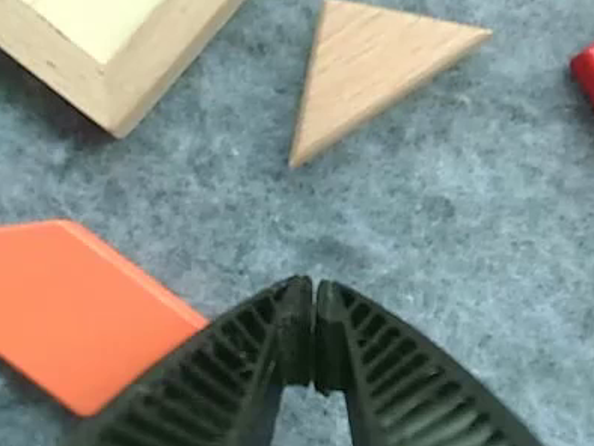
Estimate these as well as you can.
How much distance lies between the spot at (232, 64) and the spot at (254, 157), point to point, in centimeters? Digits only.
2
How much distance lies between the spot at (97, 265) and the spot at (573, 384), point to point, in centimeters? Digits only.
10
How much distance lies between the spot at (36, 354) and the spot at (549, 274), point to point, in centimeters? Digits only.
10
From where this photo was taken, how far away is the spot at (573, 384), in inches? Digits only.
5
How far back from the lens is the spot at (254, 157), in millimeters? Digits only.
137
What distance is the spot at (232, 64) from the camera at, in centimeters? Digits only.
14
